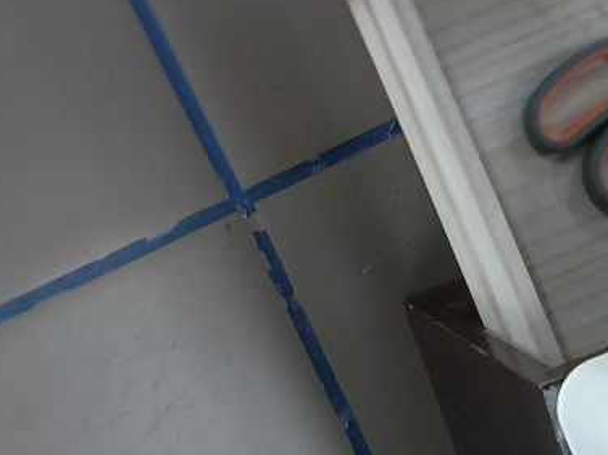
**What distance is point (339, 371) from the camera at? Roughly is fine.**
Depth: 0.47m.

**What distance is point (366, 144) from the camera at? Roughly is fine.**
Depth: 0.47m.

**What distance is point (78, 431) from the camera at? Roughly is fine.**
Depth: 0.46m.

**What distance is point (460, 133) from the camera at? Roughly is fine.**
Depth: 0.31m.

